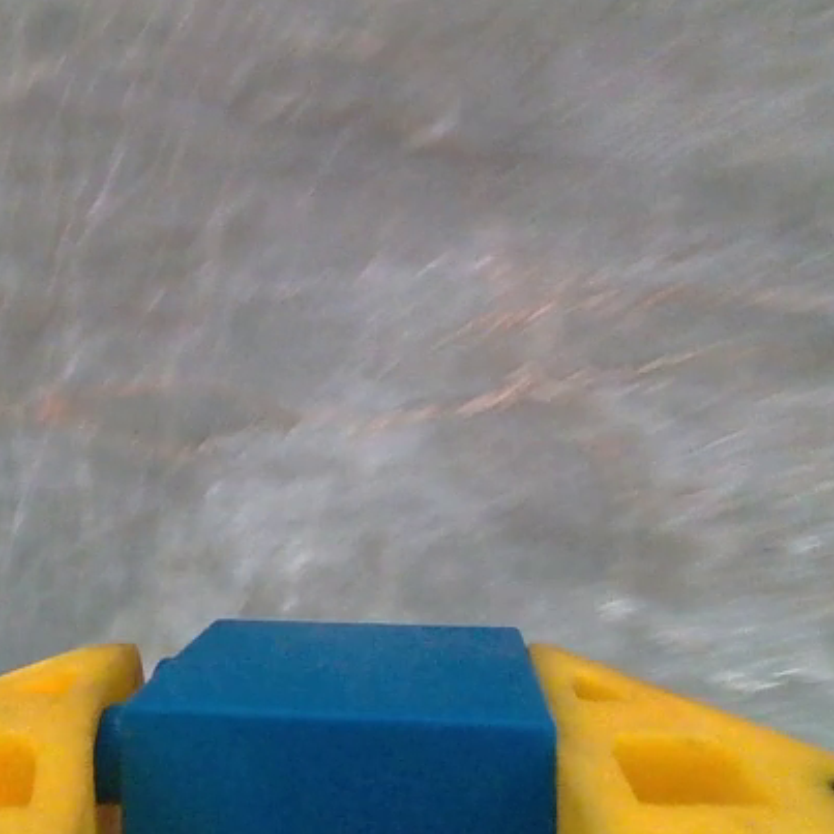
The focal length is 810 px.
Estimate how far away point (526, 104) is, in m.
0.198
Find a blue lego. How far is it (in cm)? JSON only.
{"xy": [290, 756], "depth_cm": 6.8}
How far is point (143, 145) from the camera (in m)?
0.223
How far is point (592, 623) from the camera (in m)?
0.174
